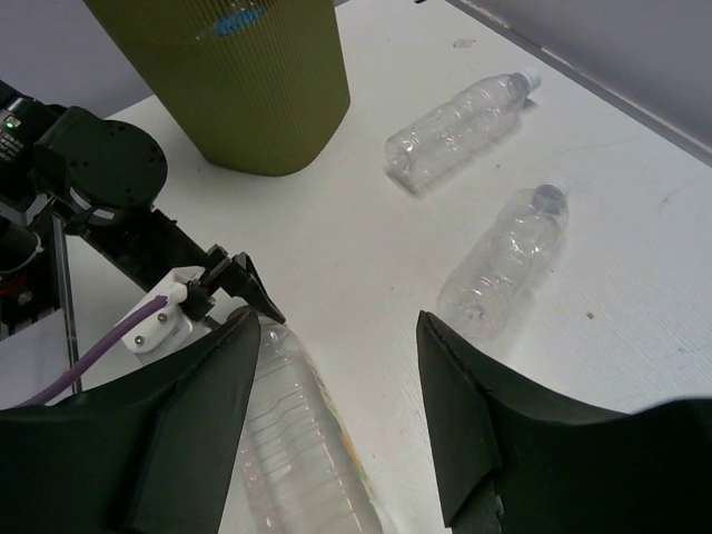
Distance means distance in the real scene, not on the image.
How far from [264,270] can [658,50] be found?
0.51 meters

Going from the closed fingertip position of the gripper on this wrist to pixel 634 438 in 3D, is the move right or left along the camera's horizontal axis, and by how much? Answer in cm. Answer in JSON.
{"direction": "right", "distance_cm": 3.2}

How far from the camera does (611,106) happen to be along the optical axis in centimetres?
52.6

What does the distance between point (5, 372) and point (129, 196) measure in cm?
37.9

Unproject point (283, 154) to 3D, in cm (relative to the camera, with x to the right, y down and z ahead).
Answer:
(-9.2, -15.1, 55.0)

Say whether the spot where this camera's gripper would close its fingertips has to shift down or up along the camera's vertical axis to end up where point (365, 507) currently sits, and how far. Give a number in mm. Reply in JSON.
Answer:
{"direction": "down", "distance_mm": 173}

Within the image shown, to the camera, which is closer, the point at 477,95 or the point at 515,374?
the point at 515,374

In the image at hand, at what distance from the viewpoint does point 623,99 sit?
54.3 centimetres

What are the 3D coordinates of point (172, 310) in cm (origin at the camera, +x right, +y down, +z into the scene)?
(-11.6, 2.3, 27.4)

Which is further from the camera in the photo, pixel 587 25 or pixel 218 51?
pixel 587 25

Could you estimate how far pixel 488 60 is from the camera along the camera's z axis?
24.52 inches

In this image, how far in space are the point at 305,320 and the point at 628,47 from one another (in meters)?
0.50

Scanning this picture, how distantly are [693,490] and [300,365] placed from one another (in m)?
0.41

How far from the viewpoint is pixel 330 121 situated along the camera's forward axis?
583 mm

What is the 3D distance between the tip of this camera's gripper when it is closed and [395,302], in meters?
0.30

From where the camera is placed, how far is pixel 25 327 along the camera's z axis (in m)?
0.53

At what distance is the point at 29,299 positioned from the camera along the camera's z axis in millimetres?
548

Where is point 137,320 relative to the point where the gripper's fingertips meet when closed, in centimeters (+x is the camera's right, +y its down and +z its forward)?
(-12.8, 1.3, 11.7)

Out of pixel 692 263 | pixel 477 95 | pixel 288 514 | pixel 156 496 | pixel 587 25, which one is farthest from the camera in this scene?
pixel 587 25

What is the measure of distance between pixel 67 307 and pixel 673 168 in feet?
2.35

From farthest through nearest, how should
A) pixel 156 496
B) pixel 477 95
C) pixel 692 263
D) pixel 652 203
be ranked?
pixel 477 95 → pixel 652 203 → pixel 692 263 → pixel 156 496

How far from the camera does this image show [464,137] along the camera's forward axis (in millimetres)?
524

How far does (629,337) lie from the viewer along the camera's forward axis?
37.9cm

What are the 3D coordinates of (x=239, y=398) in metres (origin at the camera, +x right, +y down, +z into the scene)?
(-0.033, 0.036, 0.124)

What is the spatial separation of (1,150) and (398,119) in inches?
17.57

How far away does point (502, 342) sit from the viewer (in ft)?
1.31

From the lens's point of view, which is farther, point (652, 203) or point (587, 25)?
point (587, 25)
